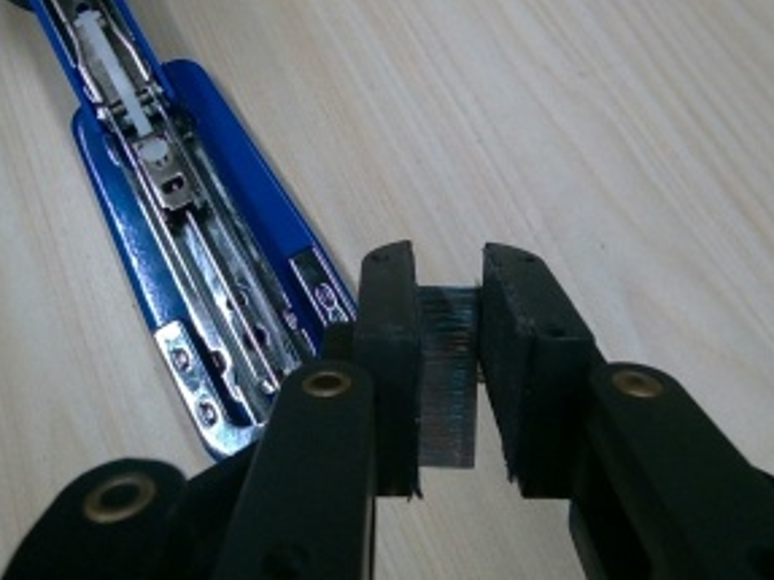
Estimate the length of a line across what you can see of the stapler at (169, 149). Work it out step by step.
Physical span ≈ 4.9 cm
Endpoints: (95, 188), (234, 116)
Span in pixels = √((234 - 95)² + (188 - 116)²) = 157 px
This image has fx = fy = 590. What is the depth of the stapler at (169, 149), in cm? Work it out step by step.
Depth = focal length × physical span / span in pixels = 590 × 4.9 / 157 = 18.4 cm
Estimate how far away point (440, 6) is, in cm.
22.3
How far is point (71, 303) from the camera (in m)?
0.19
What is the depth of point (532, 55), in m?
0.22
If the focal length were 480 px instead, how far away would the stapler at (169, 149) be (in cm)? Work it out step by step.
Depth = focal length × physical span / span in pixels = 480 × 4.9 / 157 = 15.0 cm
